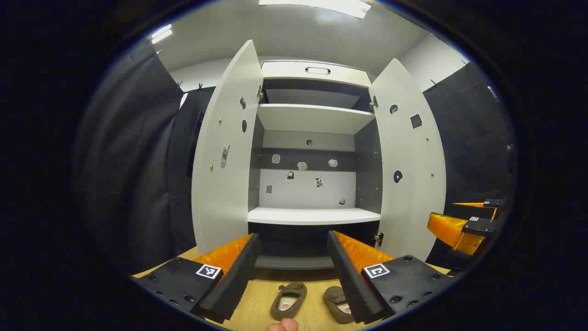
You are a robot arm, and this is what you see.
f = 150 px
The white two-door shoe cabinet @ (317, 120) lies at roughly 678 mm from the camera.
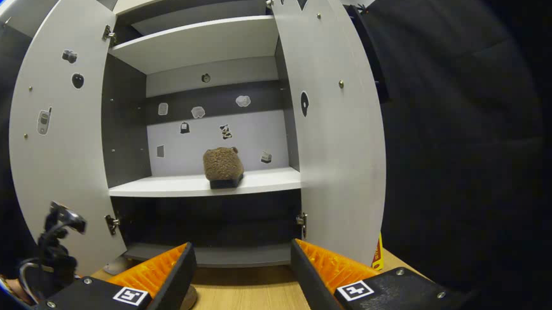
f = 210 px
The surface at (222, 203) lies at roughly 642 mm from the camera.
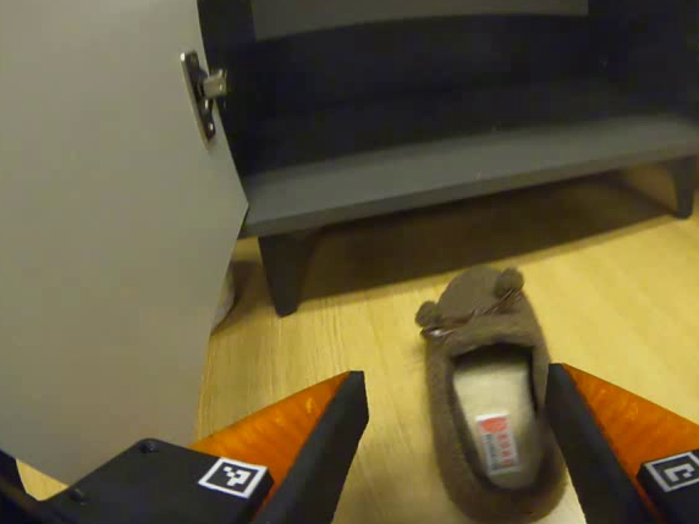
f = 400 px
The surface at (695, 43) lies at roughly 221 mm from the camera.
